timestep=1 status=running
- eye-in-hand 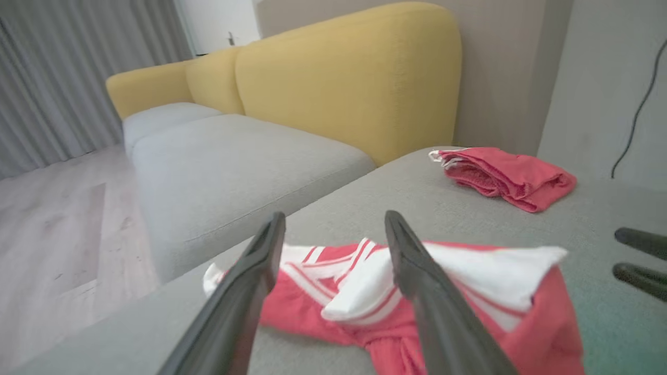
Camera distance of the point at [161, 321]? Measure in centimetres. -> 25.9
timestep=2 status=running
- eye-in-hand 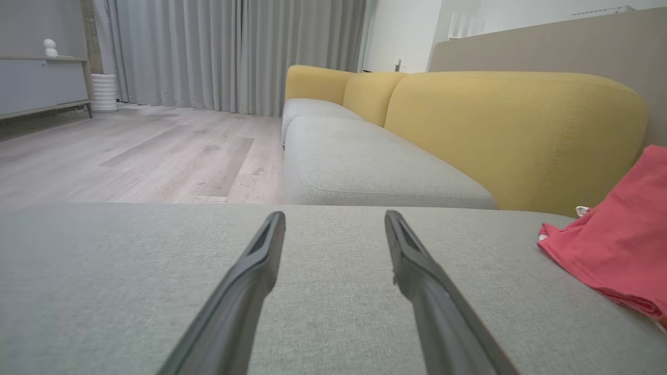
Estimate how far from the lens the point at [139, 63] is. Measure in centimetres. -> 291.1
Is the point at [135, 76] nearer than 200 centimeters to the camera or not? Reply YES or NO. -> NO
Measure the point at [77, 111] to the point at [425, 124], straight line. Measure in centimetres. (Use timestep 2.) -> 311.8
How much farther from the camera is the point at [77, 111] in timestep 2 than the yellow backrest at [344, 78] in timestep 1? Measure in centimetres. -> 158.6
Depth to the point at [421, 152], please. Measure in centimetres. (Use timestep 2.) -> 92.8
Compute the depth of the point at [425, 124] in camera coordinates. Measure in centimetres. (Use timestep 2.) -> 113.5
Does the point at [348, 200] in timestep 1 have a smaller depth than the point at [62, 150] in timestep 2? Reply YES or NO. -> YES
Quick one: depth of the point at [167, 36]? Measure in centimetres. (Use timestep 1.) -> 269.9
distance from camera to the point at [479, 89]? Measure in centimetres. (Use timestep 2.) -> 85.1
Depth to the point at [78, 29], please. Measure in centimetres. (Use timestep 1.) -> 224.5
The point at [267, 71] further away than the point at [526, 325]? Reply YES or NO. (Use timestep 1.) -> YES
